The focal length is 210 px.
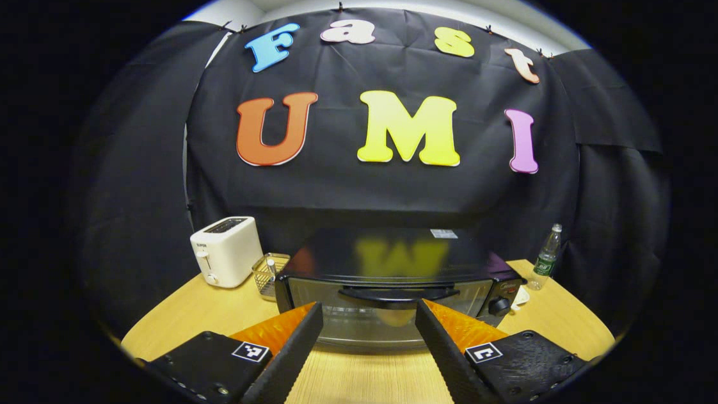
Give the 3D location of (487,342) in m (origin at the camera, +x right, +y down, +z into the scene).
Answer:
(0.063, 0.077, 0.062)

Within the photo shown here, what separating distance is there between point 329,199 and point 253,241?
0.267 m

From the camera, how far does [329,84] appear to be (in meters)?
0.585

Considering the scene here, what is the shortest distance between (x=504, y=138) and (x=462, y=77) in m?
0.323

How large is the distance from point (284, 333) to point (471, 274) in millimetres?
216

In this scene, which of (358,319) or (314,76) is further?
(314,76)

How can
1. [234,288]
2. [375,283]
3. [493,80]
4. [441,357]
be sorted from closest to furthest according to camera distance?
[441,357], [375,283], [234,288], [493,80]

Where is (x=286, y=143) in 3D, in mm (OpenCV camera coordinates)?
(-233, -216, 603)

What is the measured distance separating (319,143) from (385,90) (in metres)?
0.304

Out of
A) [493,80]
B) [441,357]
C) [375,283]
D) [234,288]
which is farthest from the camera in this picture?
[493,80]

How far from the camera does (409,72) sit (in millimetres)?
584

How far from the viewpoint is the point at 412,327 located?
0.214 meters

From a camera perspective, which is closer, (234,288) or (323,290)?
(323,290)

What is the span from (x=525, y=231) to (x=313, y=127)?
0.884 metres

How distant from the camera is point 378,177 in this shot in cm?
60.7

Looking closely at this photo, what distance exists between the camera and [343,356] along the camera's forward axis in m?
0.240

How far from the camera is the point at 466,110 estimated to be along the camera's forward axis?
1.956ft

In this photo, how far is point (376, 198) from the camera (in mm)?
610

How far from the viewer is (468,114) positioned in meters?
0.596

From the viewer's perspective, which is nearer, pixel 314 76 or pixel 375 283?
pixel 375 283

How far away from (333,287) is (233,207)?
1.930ft

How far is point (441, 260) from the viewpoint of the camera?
0.249 m

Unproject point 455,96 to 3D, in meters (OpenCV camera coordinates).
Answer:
(0.344, -0.452, 0.598)
